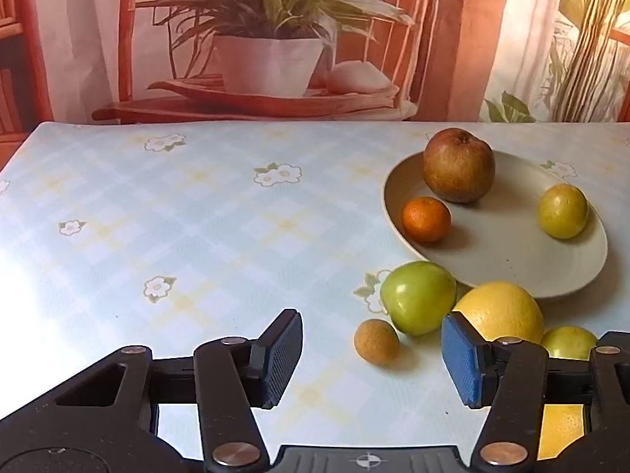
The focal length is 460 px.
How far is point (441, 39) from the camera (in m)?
0.59
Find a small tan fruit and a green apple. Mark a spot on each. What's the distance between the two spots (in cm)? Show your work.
Small tan fruit: pixel (376, 341), depth: about 25.8 cm
Green apple: pixel (418, 297), depth: about 26.6 cm
Offset across the image: about 3.5 cm
Depth offset = 26.6 - 25.8 = 0.8 cm
Total distance = sqrt(offset across the image^2 + depth offset^2) = sqrt(3.5^2 + 0.8^2) = 3.6 cm
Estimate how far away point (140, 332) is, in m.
0.26
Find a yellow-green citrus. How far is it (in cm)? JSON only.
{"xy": [562, 210], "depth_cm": 35.7}
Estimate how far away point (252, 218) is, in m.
0.36
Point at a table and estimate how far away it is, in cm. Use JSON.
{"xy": [148, 227], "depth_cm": 33.5}
